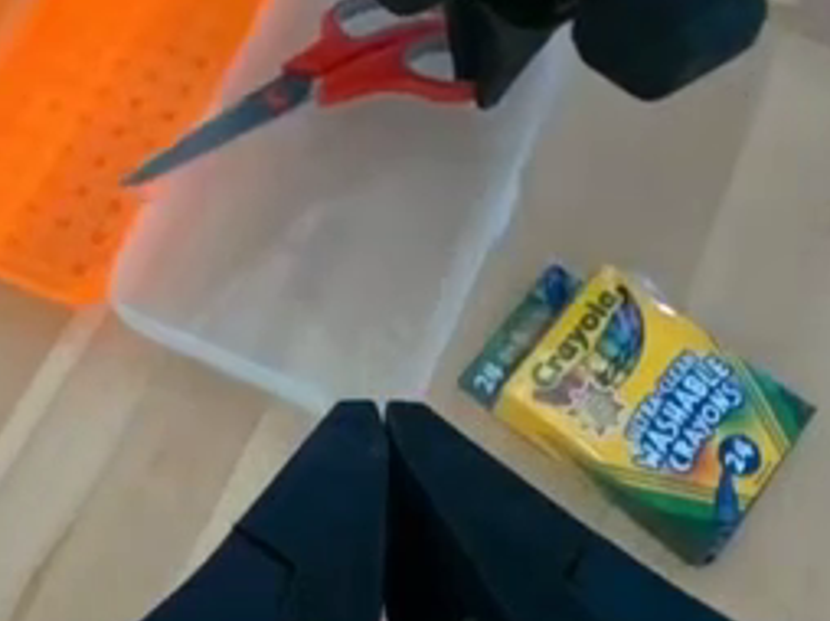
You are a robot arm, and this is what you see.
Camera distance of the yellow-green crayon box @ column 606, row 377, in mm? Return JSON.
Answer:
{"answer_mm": 408}
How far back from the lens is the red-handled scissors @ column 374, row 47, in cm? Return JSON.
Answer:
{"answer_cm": 45.6}
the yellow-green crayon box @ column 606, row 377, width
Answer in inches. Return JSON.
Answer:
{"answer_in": 2.9}
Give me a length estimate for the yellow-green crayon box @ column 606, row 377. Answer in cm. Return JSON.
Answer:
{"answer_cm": 11.7}
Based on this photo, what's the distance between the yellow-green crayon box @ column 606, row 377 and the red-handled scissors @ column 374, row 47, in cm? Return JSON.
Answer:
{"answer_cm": 16.9}
